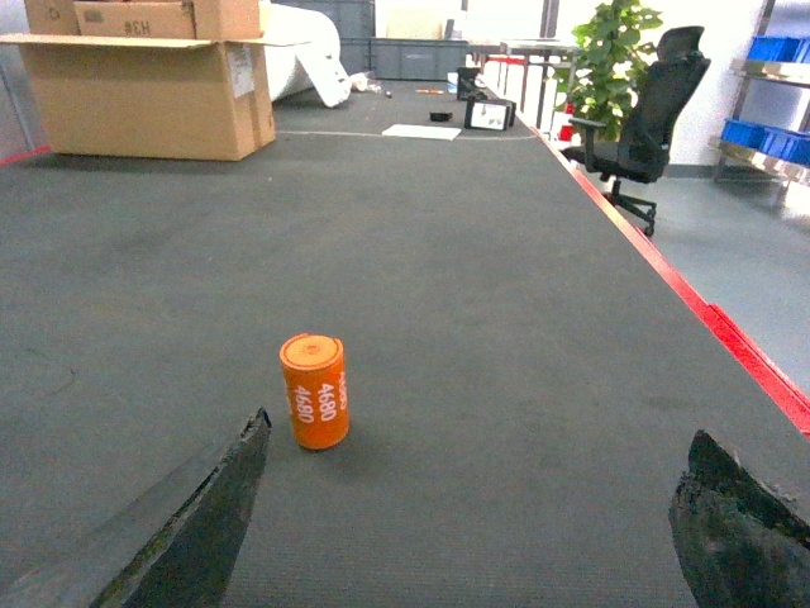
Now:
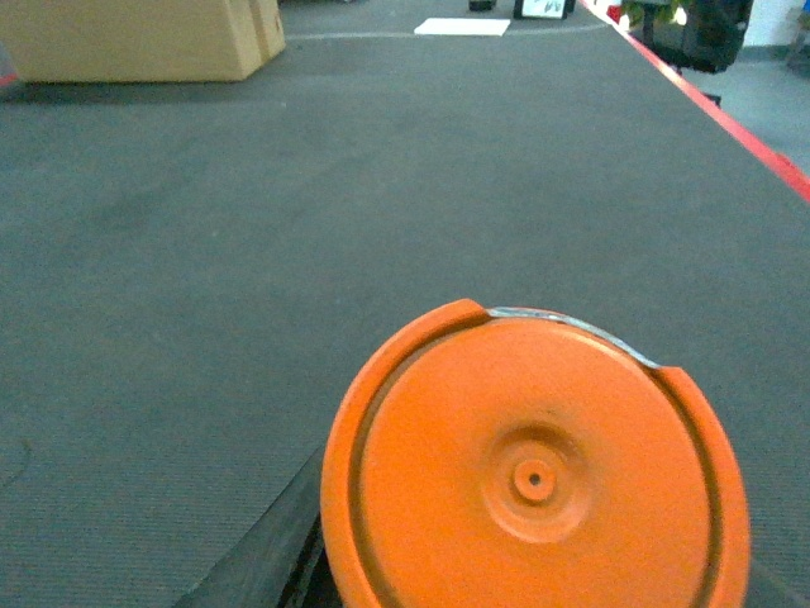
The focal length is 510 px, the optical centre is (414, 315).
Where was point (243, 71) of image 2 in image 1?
[239, 154]
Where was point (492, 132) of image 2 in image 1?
[430, 204]
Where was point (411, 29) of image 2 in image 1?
[380, 131]
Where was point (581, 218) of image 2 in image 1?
[481, 260]
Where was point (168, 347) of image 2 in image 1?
[174, 322]
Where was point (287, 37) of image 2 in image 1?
[278, 131]
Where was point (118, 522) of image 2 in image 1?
[138, 406]
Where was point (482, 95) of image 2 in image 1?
[427, 180]
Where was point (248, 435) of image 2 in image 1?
[228, 367]
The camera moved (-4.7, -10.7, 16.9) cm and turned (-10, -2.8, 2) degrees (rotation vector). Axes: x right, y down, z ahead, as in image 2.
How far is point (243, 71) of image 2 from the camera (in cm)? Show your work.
In image 1: (239, 154)
Lens distortion: small
With the camera's turn undone = (239, 154) rotated by (10, 2.8, -2) degrees = (247, 59)
Disparity in y = 59 − 71 = -12 px
Pixels from centre = 59 − 315 = -256 px
Depth = (focal length × move down − pixels from centre × move ahead) ÷ disparity = (510 × (-10.7) − (-256) × 16.9) ÷ (-12) = (-5457 − (-4326.4)) ÷ (-12) = -1130.6 ÷ (-12) = 94.2 cm
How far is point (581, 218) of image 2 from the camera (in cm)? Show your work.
In image 1: (481, 260)
Lens distortion: small
With the camera's turn undone = (481, 260) rotated by (10, 2.8, -2) degrees = (506, 164)
Disparity in x = 506 − 581 = -75 px
Pixels from centre = 506 − 414 = 92 px
Depth = (focal length × move right − pixels from centre × move ahead) ÷ disparity = (510 × (-4.7) − 92 × 16.9) ÷ (-75) = (-2397 − 1554.8) ÷ (-75) = -3951.8 ÷ (-75) = 52.7 cm
